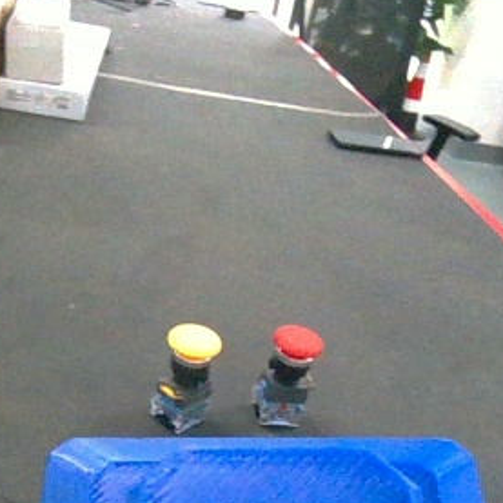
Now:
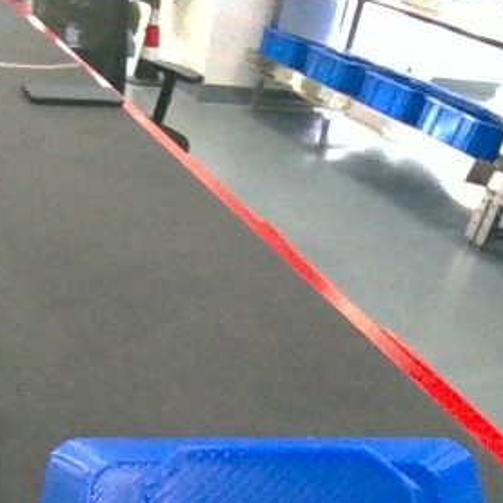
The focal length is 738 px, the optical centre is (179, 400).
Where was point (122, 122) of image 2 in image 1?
[423, 175]
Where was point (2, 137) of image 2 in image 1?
[315, 176]
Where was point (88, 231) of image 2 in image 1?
[400, 272]
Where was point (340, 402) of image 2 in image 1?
out of view
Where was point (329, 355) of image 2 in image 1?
out of view
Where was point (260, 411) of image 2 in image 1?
out of view
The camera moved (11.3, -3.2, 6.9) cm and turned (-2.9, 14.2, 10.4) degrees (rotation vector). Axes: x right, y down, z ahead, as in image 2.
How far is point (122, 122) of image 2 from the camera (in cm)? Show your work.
Same point in image 1: (423, 175)
Lens distortion: small
Corrected for the turn = (423, 175) rotated by (2.9, -14.2, -10.4) degrees = (189, 121)
Shift in x = 189 - 122 = 67 px
Pixels from centre = 189 - 179 = 10 px
Depth = (focal length · move right - pixels from centre · move ahead) / shift = (738 · 11.3 - 10 · 6.9) / 67 = (8339.4 - 69) / 67 = 8270.4 / 67 = 123.4 cm
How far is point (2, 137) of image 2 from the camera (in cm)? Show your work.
Same point in image 1: (315, 176)
Lens distortion: small
Corrected for the turn = (315, 176) rotated by (2.9, -14.2, -10.4) degrees = (86, 132)
Shift in x = 86 - 2 = 84 px
Pixels from centre = 86 - 179 = -93 px
Depth = (focal length · move right - pixels from centre · move ahead) / shift = (738 · 11.3 - (-93) · 6.9) / 84 = (8339.4 - (-641.7)) / 84 = 8981.1 / 84 = 106.9 cm
